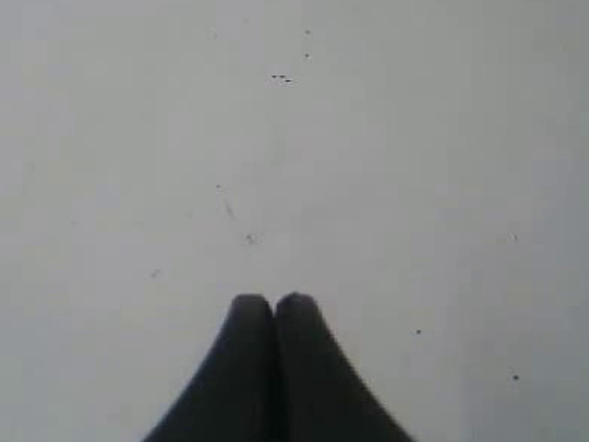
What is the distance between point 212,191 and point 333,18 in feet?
0.33

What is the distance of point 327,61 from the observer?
0.31 m

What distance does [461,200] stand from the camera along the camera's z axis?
0.26 m

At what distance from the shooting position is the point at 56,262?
0.28 m

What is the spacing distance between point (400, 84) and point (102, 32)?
148 mm

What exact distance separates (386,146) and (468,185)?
34mm

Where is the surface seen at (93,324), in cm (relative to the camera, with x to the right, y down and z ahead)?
(-7.0, 3.6, 26.0)

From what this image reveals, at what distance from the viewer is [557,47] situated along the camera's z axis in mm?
291

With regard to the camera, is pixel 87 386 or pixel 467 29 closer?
pixel 87 386

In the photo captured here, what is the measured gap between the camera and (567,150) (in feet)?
0.87

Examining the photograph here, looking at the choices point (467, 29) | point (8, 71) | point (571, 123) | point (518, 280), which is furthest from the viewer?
point (8, 71)

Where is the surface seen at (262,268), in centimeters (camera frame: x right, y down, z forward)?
(-1.1, 1.6, 25.9)

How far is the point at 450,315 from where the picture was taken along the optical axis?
23.8cm

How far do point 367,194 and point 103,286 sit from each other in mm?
100

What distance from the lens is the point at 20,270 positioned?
27.9 centimetres

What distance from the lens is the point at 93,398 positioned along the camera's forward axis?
0.24 metres

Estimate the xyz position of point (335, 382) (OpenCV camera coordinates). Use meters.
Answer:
(0.005, 0.019, 0.091)

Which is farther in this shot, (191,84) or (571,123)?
(191,84)

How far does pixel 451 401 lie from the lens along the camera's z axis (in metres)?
0.22

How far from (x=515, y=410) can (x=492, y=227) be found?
60 millimetres

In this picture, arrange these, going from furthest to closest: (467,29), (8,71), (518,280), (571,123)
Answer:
(8,71), (467,29), (571,123), (518,280)

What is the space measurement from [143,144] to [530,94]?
0.502 feet

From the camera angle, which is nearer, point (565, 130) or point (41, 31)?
point (565, 130)
